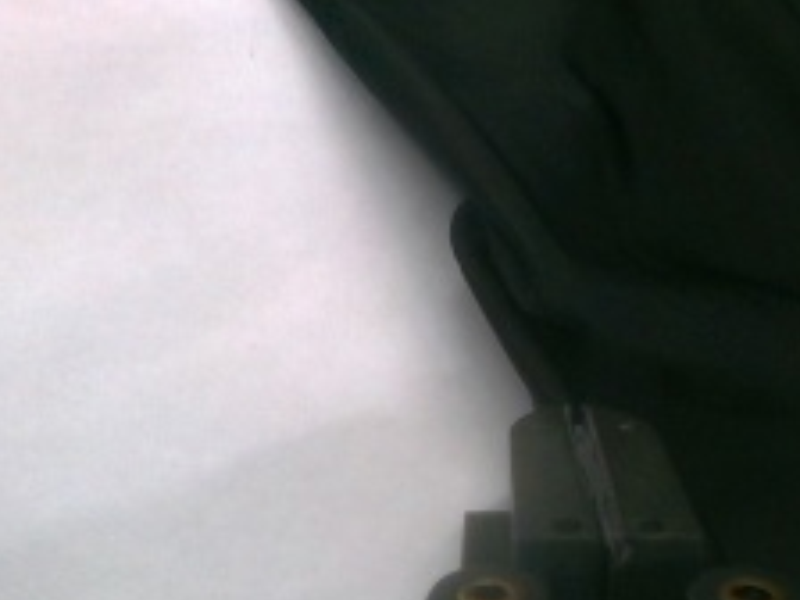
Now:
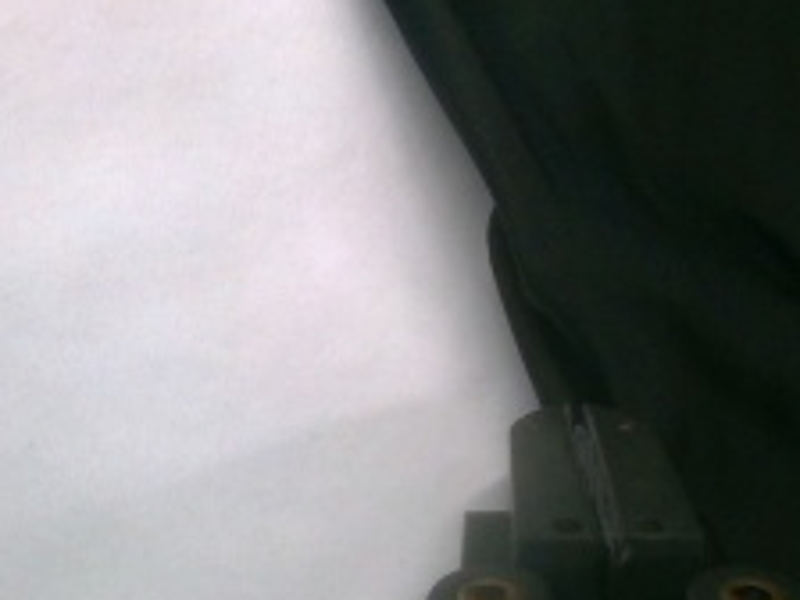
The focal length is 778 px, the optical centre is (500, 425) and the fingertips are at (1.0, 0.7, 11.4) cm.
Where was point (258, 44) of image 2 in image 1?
[227, 89]
